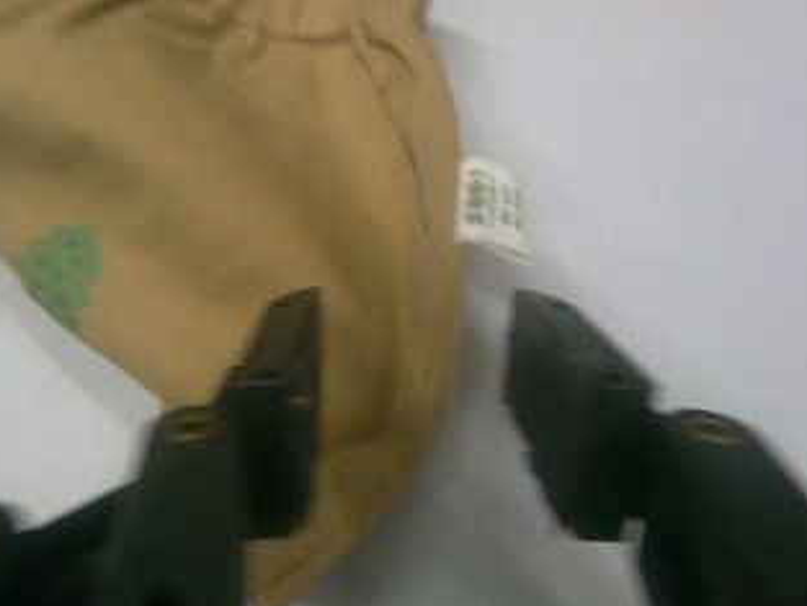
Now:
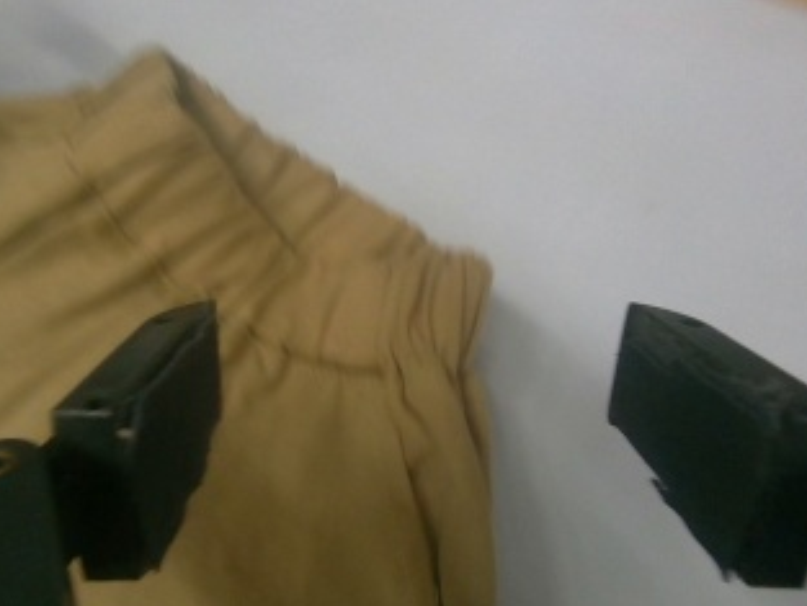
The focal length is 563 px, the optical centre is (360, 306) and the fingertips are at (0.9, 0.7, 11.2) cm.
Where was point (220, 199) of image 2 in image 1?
out of view
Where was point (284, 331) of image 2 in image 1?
[259, 18]
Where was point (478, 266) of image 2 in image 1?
out of view
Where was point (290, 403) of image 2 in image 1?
[272, 70]
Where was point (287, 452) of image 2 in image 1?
[275, 109]
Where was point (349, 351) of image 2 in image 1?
[318, 25]
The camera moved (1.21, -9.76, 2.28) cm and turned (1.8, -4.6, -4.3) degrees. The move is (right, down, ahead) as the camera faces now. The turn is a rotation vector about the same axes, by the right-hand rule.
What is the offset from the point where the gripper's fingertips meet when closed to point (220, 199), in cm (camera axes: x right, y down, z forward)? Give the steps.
In image 1: out of view, so can't triangulate
Depth by eye ~ 18.0 cm
Right of the camera = (x - centre x) * depth / focal length = (220 - 360) * 18.0 / 563 = -4.5 cm
Down from the camera = (y - centre y) * depth / focal length = (199 - 306) * 18.0 / 563 = -3.4 cm
From the fingertips = (right, down, depth) - fingertips = (-4.5, -3.4, 18.0) - (0.9, 0.7, 11.2) = (-5.4, -4.1, 6.8) cm
Would the fingertips close on that exact spot? no
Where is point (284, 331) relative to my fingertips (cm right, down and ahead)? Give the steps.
In image 1: (259, 18)
Lens distortion: small
Without the rotation = (259, 18) rotated by (-1.8, 4.6, 4.3) degrees = (327, 38)
Disparity in y = 38 - 331 = -293 px
Pixels from centre = 38 - 306 = -268 px
Depth = (focal length * move down - pixels from centre * move ahead) / disparity = (563 * (-9.76) - (-268) * 2.28) / (-293) = (-5494.88 - (-611.04)) / (-293) = -4883.84 / (-293) = 16.7 cm
Right of the camera = (x - centre x) * depth / focal length = (284 - 360) * 16.7 / 563 = -2.3 cm
Down from the camera = (y - centre y) * depth / focal length = (331 - 306) * 16.7 / 563 = 0.7 cm
From the fingertips = (right, down, depth) - fingertips = (-2.3, 0.7, 16.7) - (0.9, 0.7, 11.2) = (-3.2, 0.0, 5.5) cm
Would the fingertips close on that exact spot? no
